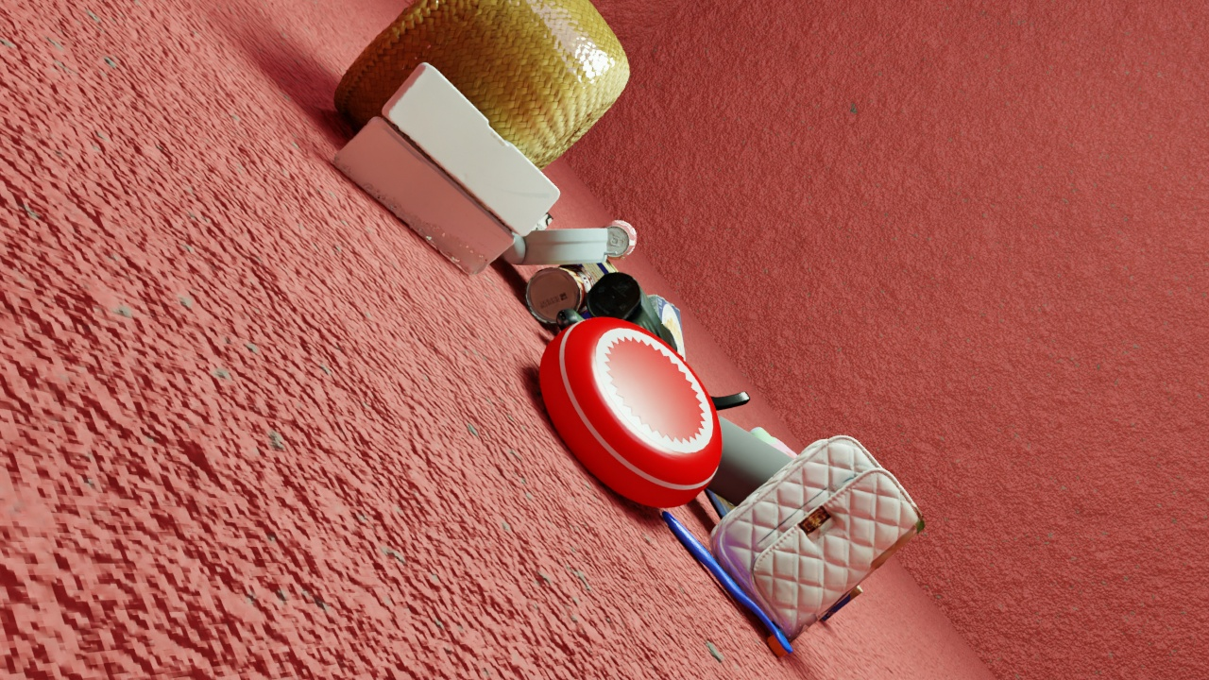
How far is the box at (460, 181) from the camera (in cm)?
85.9
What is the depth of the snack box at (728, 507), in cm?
113.2
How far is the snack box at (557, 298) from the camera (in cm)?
109.5
